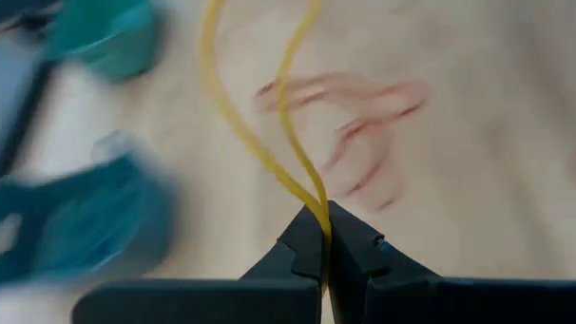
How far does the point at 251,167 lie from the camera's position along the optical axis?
10.74 inches

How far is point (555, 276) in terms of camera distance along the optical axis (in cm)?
17.8

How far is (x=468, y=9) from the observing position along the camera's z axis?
28.7 cm

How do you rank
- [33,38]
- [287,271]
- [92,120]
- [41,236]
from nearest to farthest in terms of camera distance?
1. [287,271]
2. [41,236]
3. [92,120]
4. [33,38]

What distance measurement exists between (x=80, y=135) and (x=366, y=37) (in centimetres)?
33.5

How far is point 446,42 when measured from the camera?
27.6 cm

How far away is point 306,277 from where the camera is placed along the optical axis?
5.8 centimetres

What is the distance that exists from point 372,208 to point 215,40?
27.2 cm

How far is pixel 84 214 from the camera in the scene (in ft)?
0.964

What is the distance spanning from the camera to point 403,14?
305 mm

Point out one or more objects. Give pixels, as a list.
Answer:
- yellow rubber band (253, 135)

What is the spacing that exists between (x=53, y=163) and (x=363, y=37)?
36.4 cm

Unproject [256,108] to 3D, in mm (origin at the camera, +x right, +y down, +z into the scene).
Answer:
(-31, -52, 302)

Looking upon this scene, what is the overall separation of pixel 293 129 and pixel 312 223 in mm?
200

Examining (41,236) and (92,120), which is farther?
(92,120)

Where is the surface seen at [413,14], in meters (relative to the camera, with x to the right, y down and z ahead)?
(0.124, -0.145, 0.302)

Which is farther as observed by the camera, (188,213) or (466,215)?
(188,213)

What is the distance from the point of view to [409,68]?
275 mm
